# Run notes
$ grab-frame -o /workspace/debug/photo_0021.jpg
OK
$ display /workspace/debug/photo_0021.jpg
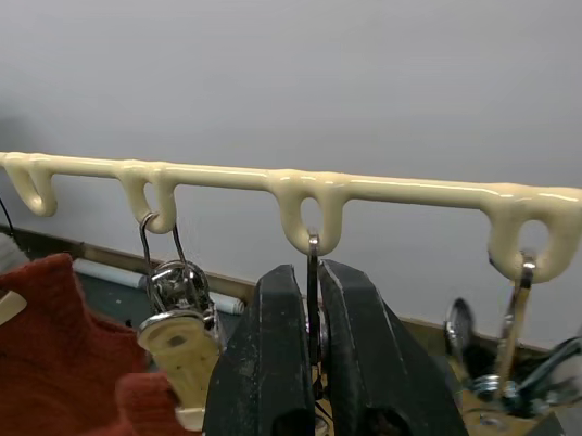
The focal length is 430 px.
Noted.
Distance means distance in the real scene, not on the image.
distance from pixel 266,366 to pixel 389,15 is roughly 29 inches
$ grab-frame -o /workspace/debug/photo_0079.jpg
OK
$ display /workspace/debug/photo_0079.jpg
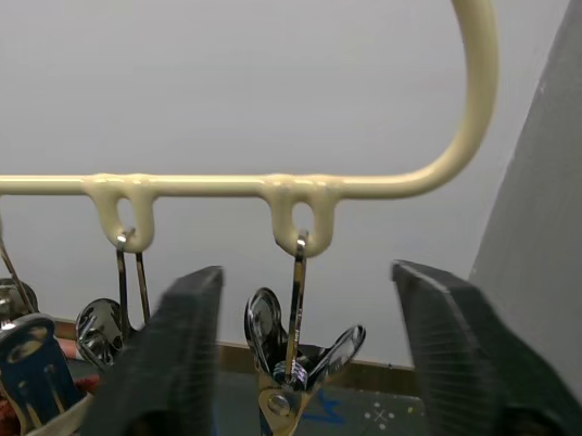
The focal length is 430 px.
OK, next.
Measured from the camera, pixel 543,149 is 27 inches away.
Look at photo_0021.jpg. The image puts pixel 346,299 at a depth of 3 inches.
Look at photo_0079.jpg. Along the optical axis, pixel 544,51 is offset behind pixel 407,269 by 23 inches.
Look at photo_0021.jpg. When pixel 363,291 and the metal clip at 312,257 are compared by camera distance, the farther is the metal clip at 312,257.
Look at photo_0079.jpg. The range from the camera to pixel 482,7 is 4 inches.
